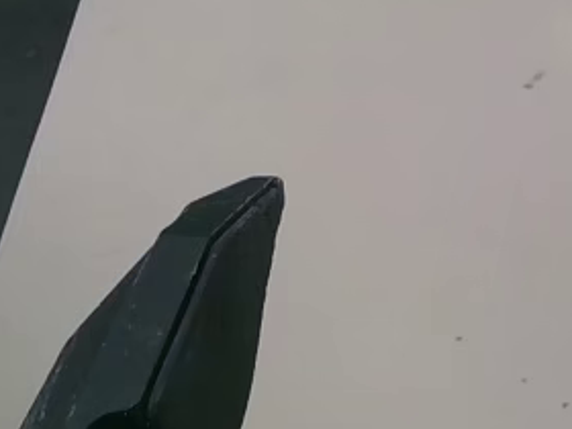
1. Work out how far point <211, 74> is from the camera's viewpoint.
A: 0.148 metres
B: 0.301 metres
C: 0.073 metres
B
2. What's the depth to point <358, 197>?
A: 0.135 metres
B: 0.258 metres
B
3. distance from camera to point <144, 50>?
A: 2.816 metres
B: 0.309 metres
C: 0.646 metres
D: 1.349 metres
B
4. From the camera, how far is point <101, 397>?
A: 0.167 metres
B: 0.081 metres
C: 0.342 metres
B
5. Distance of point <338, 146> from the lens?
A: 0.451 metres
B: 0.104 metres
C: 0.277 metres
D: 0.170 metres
C
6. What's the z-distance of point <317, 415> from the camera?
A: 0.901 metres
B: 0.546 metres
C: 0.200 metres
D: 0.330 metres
C
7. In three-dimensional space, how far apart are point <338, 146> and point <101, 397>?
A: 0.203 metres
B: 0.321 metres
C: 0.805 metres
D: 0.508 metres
A
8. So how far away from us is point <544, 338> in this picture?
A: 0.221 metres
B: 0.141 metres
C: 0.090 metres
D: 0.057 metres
A
